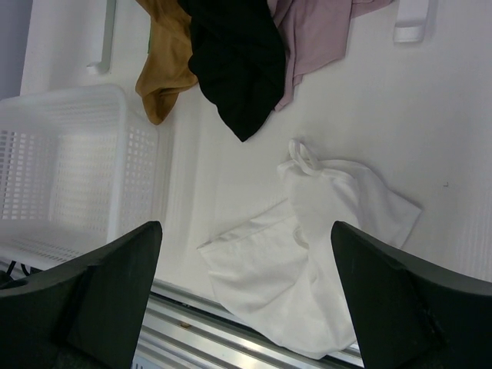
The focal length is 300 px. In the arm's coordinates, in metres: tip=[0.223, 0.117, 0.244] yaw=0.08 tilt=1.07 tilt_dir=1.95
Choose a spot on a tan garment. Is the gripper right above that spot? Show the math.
Tan garment: pixel (166, 76)
Going straight down, the gripper lands at: (340, 226)
Gap right in the image ≈ -0.237 m
Gap up in the image ≈ 0.225 m
Image right, in the arm's axes = (cos(yaw), sin(yaw)) = (cos(0.08), sin(0.08)) = (0.997, 0.080)
Image up, in the arm's axes = (-sin(yaw), cos(yaw)) = (-0.080, 0.997)
Move = gap right × image right + gap up × image up = -0.237 × (0.997, 0.080) + 0.225 × (-0.080, 0.997) = (-0.254, 0.205) m
New position = tip + move = (0.223, 0.117) + (-0.254, 0.205) = (-0.031, 0.322) m
Length of the move = √((-0.254)² + 0.205²) = 0.326 m
Lined up (within 0.02 m)? 0.326 ≥ 0.02, so no
